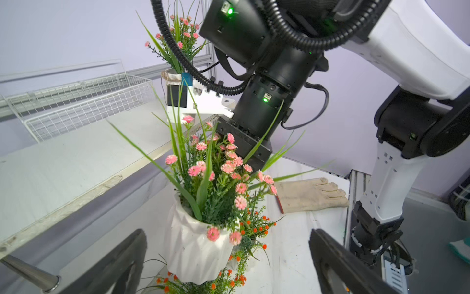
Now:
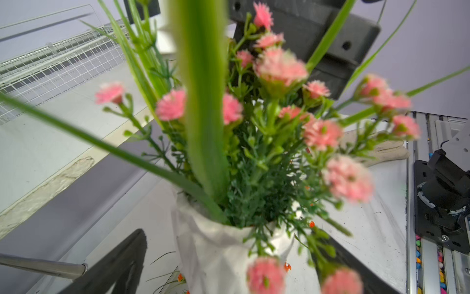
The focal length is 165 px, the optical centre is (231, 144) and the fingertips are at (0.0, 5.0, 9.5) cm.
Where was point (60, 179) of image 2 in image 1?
[101, 187]
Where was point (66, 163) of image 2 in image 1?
[107, 177]
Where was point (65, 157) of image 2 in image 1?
[105, 173]
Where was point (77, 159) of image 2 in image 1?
[114, 175]
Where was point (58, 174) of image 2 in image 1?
[101, 184]
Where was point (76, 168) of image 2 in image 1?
[112, 181]
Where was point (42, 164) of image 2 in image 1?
[88, 175]
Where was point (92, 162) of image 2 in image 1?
[121, 179]
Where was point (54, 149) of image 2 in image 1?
[94, 165]
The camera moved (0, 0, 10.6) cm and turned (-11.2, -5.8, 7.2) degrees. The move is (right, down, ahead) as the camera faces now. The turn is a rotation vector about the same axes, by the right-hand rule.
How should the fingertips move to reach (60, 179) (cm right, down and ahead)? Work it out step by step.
In image 1: (101, 187)
Lens distortion: small
Corrected for the turn = (101, 187) rotated by (11.2, 5.8, -7.2) degrees = (134, 165)
Shift in x = 134 - 60 = 74 px
Pixels from centre = 134 - 231 = -97 px
Depth = (focal length * move right - pixels from centre * move ahead) / shift = (165 * 0 - (-97) * 10.6) / 74 = (0 - (-1028.2)) / 74 = 1028.2 / 74 = 13.9 cm
Right of the camera: about -14.4 cm
Down from the camera: about 2.7 cm
Offset = (right, down, depth) - fingertips = (-14.4, 2.7, 13.9) - (0.0, 5.0, 9.5) = (-14.4, -2.3, 4.4) cm
Between the fingers? no
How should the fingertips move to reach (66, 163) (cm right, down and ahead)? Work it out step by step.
In image 1: (107, 177)
Lens distortion: small
Corrected for the turn = (107, 177) rotated by (11.2, 5.8, -7.2) degrees = (137, 156)
Shift in x = 137 - 66 = 71 px
Pixels from centre = 137 - 231 = -94 px
Depth = (focal length * move right - pixels from centre * move ahead) / shift = (165 * 0 - (-94) * 10.6) / 71 = (0 - (-996.4)) / 71 = 996.4 / 71 = 14.0 cm
Right of the camera = (x - centre x) * depth / focal length = (66 - 231) * 14.0 / 165 = -14.0 cm
Down from the camera = (y - centre y) * depth / focal length = (163 - 144) * 14.0 / 165 = 1.6 cm
Offset = (right, down, depth) - fingertips = (-14.0, 1.6, 14.0) - (0.0, 5.0, 9.5) = (-14.0, -3.4, 4.5) cm
Between the fingers? no
